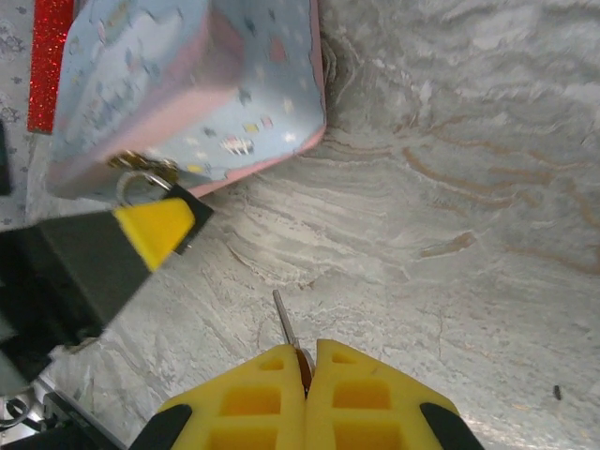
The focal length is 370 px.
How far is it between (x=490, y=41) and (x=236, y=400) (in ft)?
0.54

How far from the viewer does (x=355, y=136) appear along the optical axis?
19.0 cm

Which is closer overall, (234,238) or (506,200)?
(506,200)

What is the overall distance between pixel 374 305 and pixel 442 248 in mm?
43

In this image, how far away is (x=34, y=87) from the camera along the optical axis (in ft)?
1.44

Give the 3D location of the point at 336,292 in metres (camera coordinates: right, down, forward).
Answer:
(0.018, 0.035, 0.193)

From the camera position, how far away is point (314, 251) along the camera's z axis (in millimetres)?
204

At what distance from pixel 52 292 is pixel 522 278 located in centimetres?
20.3

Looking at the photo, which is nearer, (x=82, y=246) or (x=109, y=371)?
(x=82, y=246)

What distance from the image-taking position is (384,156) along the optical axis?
18.0cm

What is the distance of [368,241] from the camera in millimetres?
183

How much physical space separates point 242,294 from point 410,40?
175 millimetres

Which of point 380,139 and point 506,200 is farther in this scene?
point 380,139

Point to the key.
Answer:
(287, 325)

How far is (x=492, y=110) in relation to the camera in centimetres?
14.9

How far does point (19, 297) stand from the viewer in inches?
6.14

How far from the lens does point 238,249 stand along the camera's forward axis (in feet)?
0.80

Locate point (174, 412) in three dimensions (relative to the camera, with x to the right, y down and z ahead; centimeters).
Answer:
(-2.1, 3.2, 6.1)
